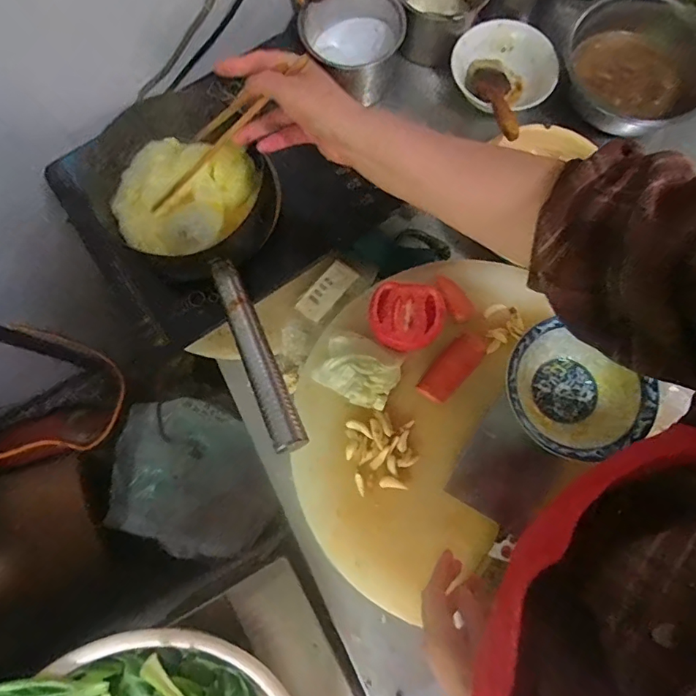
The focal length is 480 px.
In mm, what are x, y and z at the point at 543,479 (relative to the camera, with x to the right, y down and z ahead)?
(211, 143, 515)

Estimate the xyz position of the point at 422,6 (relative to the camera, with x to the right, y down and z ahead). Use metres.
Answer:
(0.110, -0.502, 0.702)

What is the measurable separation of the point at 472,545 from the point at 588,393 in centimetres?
21.0

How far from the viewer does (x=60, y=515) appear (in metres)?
0.967

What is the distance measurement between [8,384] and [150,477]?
574mm

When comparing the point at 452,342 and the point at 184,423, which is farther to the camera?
the point at 184,423

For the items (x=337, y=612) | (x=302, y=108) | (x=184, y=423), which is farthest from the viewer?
(x=184, y=423)

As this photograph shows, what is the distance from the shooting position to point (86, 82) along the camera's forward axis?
58.9 cm

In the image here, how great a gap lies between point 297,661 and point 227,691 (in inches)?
3.80

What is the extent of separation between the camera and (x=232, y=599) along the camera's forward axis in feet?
1.838

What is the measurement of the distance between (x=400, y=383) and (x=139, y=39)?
1.669 ft

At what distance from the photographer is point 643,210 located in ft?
0.844

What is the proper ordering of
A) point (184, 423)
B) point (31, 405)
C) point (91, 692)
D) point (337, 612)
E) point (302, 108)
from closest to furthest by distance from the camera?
point (302, 108), point (91, 692), point (337, 612), point (184, 423), point (31, 405)

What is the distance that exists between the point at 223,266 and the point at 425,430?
0.282 metres

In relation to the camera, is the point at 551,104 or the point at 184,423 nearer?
the point at 551,104

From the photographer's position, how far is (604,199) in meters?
0.275

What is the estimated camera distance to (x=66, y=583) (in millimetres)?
920

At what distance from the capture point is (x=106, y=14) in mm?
541

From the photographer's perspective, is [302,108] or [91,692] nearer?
[302,108]

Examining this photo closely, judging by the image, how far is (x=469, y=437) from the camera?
53.4 centimetres

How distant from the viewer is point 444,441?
533mm

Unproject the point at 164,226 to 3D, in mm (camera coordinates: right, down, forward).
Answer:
(-203, -135, 529)

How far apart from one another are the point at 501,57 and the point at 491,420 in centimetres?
51.5
